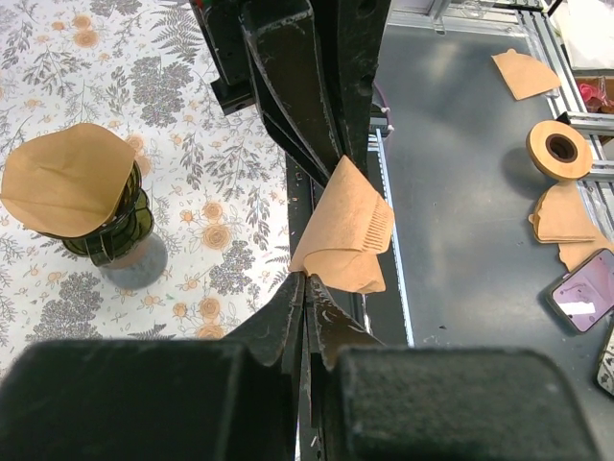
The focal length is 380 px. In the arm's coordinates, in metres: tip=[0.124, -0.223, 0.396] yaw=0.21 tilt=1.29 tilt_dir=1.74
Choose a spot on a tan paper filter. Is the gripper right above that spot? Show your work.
Tan paper filter: at (348, 230)
Where the gripper would land: (267, 366)
Offset right in the image ≈ 0.016 m
Offset up in the image ≈ 0.019 m
Image right, in the arm's axes = (cos(yaw), sin(yaw)) = (cos(0.21), sin(0.21)) = (0.978, 0.208)
Image up, in the arm's axes = (-sin(yaw), cos(yaw)) = (-0.208, 0.978)
Move = offset right × image right + offset up × image up = 0.016 × (0.978, 0.208) + 0.019 × (-0.208, 0.978) = (0.012, 0.022) m
Goal = tip + move = (0.124, -0.223) + (0.012, 0.022) = (0.136, -0.201) m
Length of the move = √(0.012² + 0.022²) = 0.025 m
Lined up (within 0.02 m)? 0.025 ≥ 0.02, so no
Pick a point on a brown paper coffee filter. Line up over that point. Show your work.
Brown paper coffee filter: at (64, 178)
Where the gripper would land: (267, 366)
Offset right in the image ≈ -0.211 m
Offset up in the image ≈ 0.152 m
Image right, in the arm's axes = (cos(yaw), sin(yaw)) = (cos(0.21), sin(0.21)) = (0.978, 0.208)
Image up, in the arm's axes = (-sin(yaw), cos(yaw)) = (-0.208, 0.978)
Move = offset right × image right + offset up × image up = -0.211 × (0.978, 0.208) + 0.152 × (-0.208, 0.978) = (-0.238, 0.105) m
Goal = tip + move = (0.124, -0.223) + (-0.238, 0.105) = (-0.114, -0.118) m
Length of the move = √((-0.238)² + 0.105²) = 0.260 m
Lined up before the move (within 0.02 m)? 0.260 ≥ 0.02, so no
